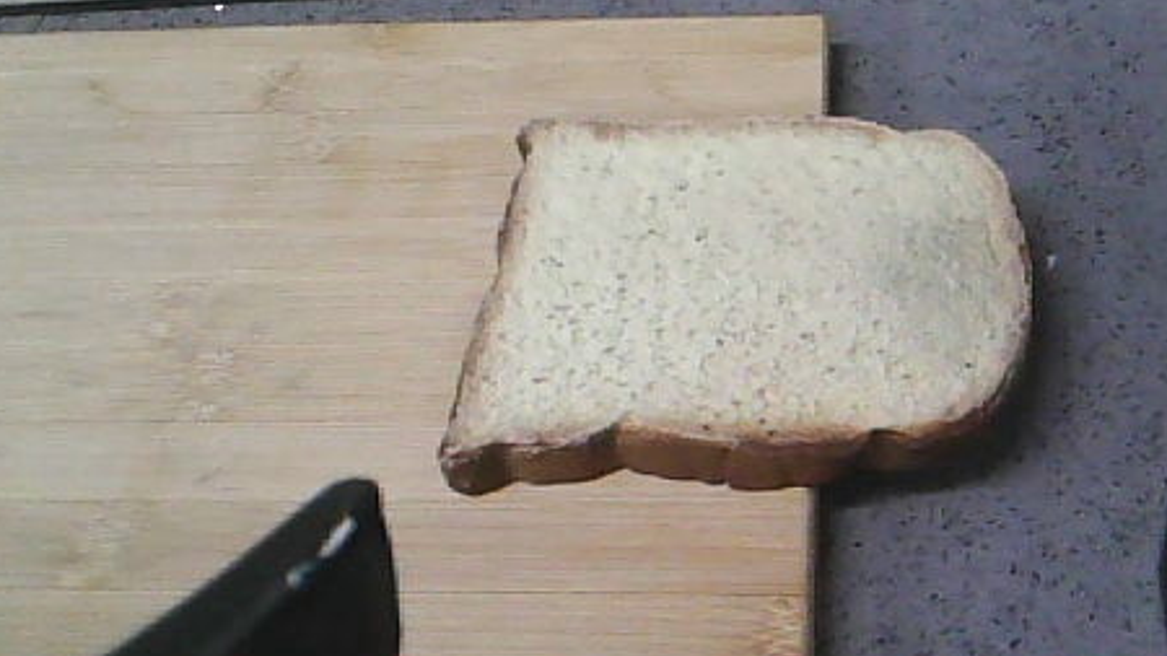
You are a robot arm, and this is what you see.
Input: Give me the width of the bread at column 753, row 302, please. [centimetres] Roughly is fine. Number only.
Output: 14
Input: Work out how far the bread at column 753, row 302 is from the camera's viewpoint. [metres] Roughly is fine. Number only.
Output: 0.32
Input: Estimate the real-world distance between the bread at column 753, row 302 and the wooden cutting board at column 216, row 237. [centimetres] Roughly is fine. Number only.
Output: 16
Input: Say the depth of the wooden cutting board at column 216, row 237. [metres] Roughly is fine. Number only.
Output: 0.37
